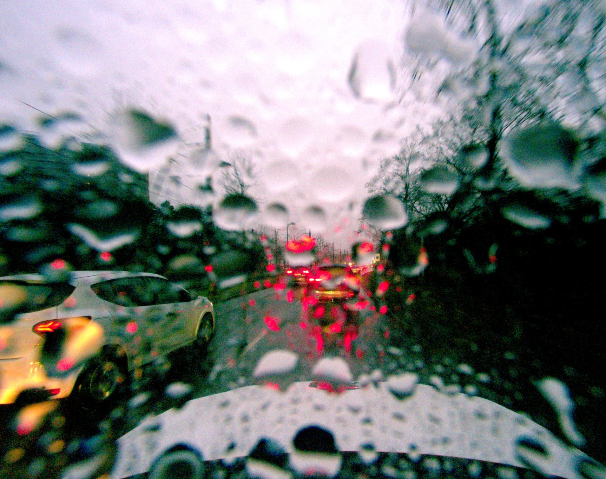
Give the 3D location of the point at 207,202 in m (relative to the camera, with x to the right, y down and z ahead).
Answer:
(-4.37, -1.64, 15.01)

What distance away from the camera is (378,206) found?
26768mm

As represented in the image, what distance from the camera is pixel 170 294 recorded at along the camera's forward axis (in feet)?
16.4

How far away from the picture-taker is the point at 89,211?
21.2 meters

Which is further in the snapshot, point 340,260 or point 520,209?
point 520,209

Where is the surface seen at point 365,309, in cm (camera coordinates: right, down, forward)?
(209, 224, 971)

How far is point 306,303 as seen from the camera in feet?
32.6

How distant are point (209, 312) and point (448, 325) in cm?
470

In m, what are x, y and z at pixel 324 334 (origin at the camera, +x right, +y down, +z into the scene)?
(0.73, 3.01, 9.64)

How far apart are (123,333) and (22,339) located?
111cm

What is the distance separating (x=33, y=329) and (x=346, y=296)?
26.4ft

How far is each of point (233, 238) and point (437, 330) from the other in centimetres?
6754

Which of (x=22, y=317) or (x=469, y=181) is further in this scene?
(x=469, y=181)

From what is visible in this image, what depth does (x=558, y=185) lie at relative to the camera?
359 inches

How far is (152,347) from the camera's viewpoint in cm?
439

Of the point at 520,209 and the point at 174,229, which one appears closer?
the point at 520,209

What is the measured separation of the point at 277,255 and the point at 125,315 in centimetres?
2656

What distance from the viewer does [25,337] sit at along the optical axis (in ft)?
9.14

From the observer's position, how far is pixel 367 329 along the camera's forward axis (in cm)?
944

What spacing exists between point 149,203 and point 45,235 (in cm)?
3616

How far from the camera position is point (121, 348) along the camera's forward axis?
3746mm

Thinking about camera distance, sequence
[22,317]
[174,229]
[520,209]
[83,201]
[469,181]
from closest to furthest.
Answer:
[22,317], [469,181], [520,209], [83,201], [174,229]

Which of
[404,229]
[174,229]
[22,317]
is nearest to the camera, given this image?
[22,317]
